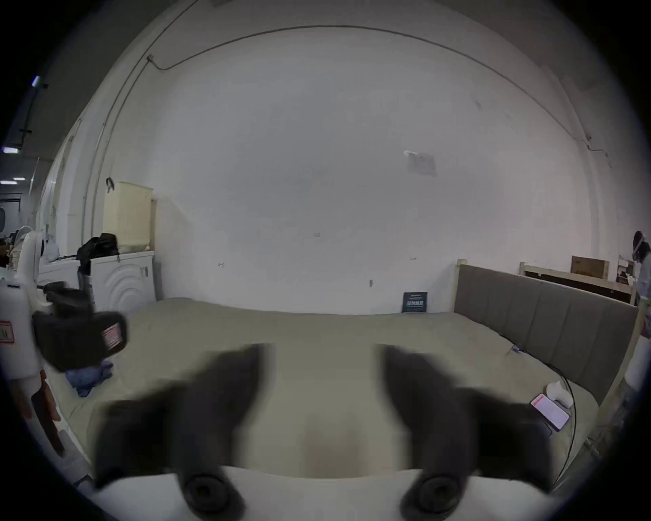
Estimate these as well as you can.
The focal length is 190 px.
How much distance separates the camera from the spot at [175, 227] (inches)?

44.8 inches.

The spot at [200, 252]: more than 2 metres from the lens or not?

No.

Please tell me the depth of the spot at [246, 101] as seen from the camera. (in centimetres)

103.4 centimetres.

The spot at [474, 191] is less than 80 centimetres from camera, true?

No.

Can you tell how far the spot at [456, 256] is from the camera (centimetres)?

111.5 centimetres.

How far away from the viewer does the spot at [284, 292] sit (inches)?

45.4 inches.

